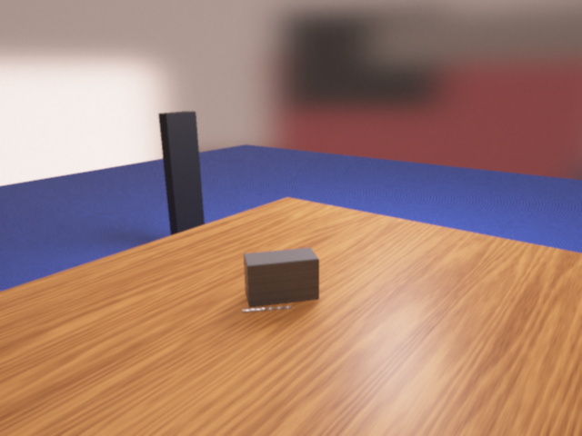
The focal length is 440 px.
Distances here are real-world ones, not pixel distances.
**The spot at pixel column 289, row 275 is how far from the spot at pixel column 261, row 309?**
about 6.9 centimeters

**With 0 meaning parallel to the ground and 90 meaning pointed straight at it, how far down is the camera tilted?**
about 17°

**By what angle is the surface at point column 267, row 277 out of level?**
about 90°

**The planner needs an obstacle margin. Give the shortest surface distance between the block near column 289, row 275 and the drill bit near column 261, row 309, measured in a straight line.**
about 1.1 centimeters

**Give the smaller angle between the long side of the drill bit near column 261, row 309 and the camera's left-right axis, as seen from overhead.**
about 8°

